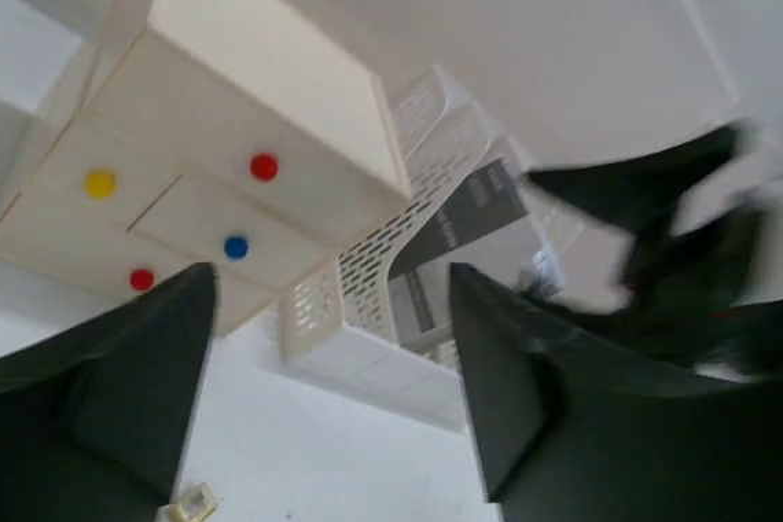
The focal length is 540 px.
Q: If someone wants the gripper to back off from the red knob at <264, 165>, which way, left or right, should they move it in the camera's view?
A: Right
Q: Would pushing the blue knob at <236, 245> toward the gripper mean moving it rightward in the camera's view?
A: Yes
